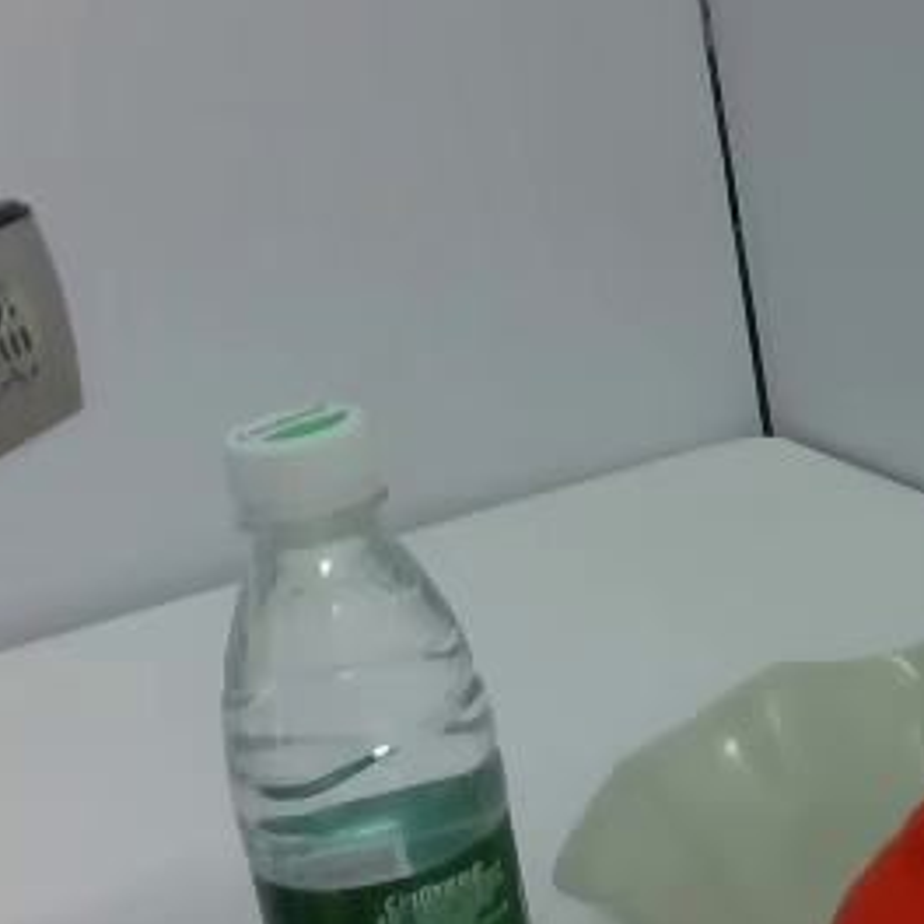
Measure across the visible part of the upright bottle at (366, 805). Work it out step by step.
True size ≈ 5.8 cm
Edge pixels: (238, 831), (502, 778)
Size in pixels = √((502 - 238)² + (831 - 778)²) = 269 px
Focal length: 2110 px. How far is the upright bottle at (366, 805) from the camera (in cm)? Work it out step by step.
Depth = focal length · true size / size in pixels = 2110 · 5.8 / 269 = 45.5 cm
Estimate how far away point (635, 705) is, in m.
0.727
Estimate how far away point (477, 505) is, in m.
0.961
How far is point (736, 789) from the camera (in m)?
0.572
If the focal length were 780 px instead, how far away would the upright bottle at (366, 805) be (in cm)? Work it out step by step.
Depth = focal length · true size / size in pixels = 780 · 5.8 / 269 = 16.8 cm
